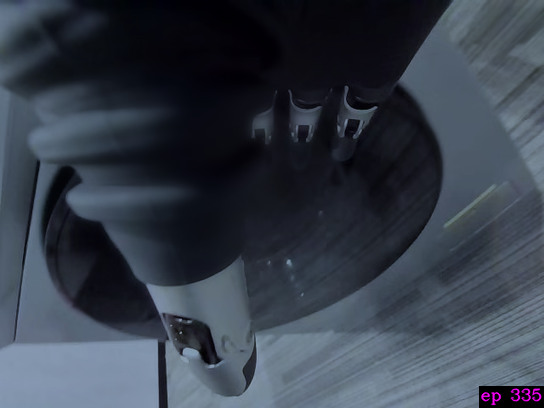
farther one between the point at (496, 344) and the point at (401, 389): the point at (401, 389)
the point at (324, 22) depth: 2 in
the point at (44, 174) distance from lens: 6 in
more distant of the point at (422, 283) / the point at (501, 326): the point at (422, 283)
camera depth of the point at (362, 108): 5 in
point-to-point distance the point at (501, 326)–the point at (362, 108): 22 in
